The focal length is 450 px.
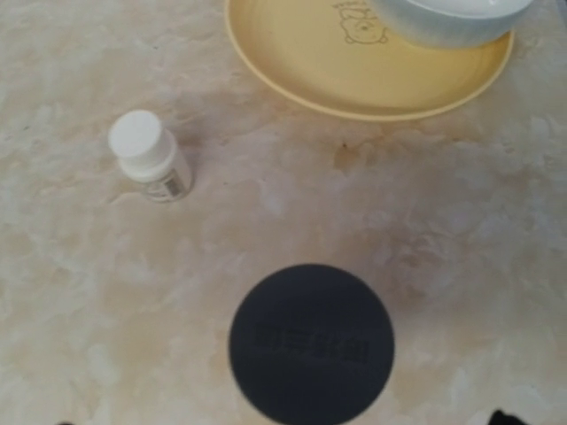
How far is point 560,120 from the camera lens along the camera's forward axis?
27.8 cm

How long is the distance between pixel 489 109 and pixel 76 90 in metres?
0.293

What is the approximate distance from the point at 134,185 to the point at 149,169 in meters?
0.053

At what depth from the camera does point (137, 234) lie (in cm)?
26.7

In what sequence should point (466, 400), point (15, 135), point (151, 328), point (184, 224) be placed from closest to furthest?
1. point (466, 400)
2. point (151, 328)
3. point (184, 224)
4. point (15, 135)

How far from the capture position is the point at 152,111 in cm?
29.9

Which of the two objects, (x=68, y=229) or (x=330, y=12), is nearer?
(x=68, y=229)

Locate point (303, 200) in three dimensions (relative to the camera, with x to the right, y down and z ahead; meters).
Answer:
(0.014, -0.007, 0.268)

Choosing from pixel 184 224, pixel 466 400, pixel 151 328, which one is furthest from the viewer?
pixel 184 224

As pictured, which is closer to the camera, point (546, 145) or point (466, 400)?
point (466, 400)

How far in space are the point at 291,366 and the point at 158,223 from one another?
0.162m

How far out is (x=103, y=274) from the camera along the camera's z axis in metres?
0.259

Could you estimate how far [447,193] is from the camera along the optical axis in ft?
0.866

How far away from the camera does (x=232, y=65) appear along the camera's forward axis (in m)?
0.308

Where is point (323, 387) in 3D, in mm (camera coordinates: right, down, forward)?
(13, 52, 129)

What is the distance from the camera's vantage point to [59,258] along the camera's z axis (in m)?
0.264

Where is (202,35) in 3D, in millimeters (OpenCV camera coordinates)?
(-57, -132, 321)

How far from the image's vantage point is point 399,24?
0.257 metres

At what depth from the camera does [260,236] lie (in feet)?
0.858

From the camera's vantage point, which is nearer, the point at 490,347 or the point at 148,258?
the point at 490,347

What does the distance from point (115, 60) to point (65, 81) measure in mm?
42

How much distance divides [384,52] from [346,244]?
13.9cm

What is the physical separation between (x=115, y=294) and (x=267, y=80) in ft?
0.512
